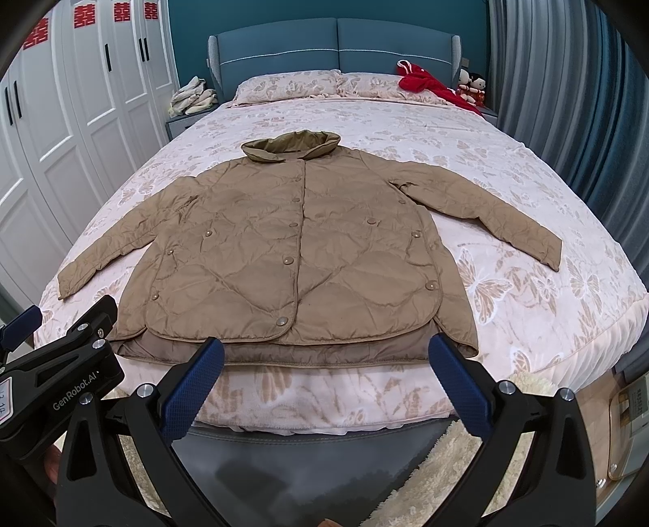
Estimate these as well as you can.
Question: What is the depth value of the surface at (428, 446)?
Answer: The camera is 21.7 cm from the surface at (428, 446).

Question: the depth at the surface at (270, 210)?
Answer: 41.9 cm or so.

Question: Guess how far the surface at (485, 206) is from the lens.
Answer: About 43.1 cm from the camera.

Question: Depth of the surface at (351, 461) from the viewer?
Answer: Maybe 21.7 cm.

Question: need distance the surface at (351, 461) to the surface at (485, 206)
Answer: Best guess: 50.4 cm.

Question: What's the camera depth reading for the surface at (300, 110)?
Answer: Roughly 103.8 cm.

Question: For this photo, is the surface at (419, 256) or the surface at (353, 463) closer to the camera?
Answer: Looks like the surface at (353, 463).

Question: How far do you reckon the surface at (300, 110) is from the surface at (419, 256)?
Answer: I get 104.0 cm.

